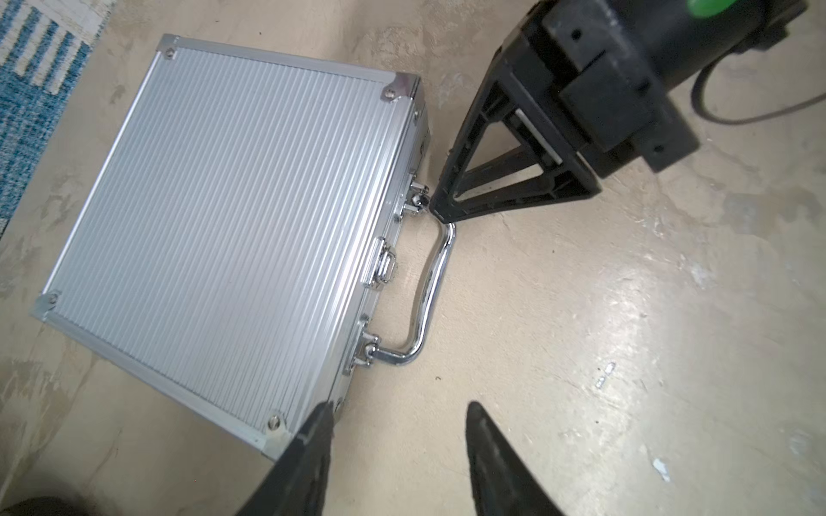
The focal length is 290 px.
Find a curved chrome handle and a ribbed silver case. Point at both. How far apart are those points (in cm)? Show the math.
Curved chrome handle: pixel (374, 351), depth ≈ 18.5 cm
Ribbed silver case: pixel (213, 271), depth ≈ 16.8 cm
Gap across the image ≈ 10.4 cm
Depth gap = 18.5 − 16.8 = 1.7 cm
Distance = √(gap across the image² + depth gap²) = √(10.4² + 1.7²) = 10.5 cm
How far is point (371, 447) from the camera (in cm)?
19.0
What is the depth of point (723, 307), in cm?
16.7
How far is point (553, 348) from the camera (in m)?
0.180
